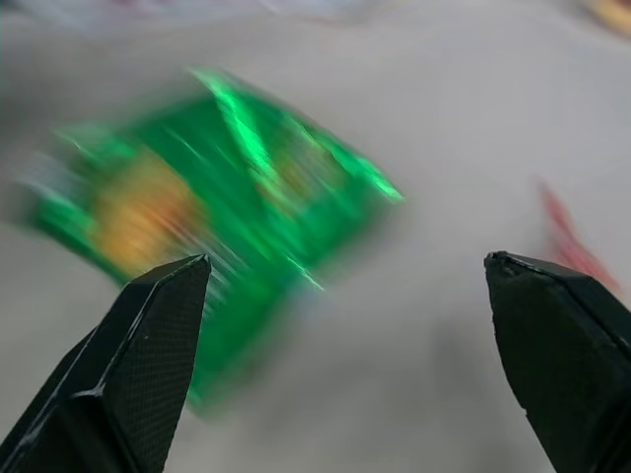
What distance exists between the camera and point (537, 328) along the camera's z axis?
0.248 ft

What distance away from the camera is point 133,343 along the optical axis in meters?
0.062

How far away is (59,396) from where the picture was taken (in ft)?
0.183

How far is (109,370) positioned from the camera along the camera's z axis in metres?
0.057

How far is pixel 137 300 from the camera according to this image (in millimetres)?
69

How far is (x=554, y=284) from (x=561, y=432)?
26 millimetres

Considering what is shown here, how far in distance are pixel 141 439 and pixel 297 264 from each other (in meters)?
0.087

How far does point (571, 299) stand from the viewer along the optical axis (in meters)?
0.068

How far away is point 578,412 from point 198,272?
0.264 feet

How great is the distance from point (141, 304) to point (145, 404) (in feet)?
0.055

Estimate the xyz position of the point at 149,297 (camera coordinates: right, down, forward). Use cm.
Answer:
(-2.9, 1.1, 7.0)

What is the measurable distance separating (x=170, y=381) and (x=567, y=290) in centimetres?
7.5

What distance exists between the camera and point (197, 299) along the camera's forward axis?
3.63 inches

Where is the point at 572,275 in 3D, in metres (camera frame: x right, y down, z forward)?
(0.050, 0.008, 0.073)

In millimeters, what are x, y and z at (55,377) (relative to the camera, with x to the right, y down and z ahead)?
(-39, 22, 59)

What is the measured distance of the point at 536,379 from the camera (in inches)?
2.99

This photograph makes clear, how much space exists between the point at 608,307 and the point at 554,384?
0.67 inches

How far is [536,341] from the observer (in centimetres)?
7.6
